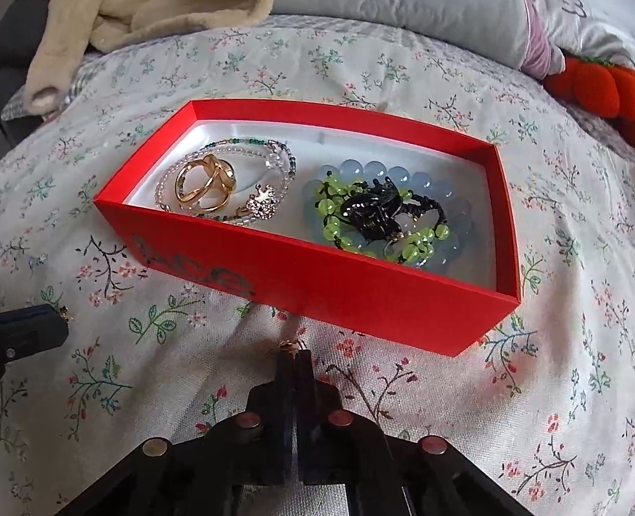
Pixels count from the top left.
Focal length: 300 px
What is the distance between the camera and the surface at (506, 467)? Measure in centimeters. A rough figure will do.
Approximately 9 centimeters.

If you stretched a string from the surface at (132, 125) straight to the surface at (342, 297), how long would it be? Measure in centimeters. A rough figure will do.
Approximately 29 centimeters.

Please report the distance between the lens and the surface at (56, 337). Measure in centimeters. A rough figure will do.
Approximately 11 centimeters.

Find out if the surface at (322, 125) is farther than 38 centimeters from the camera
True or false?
False.

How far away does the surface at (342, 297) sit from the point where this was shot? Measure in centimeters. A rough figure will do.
Approximately 11 centimeters.

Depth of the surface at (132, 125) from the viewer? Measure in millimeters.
Approximately 250 millimeters.

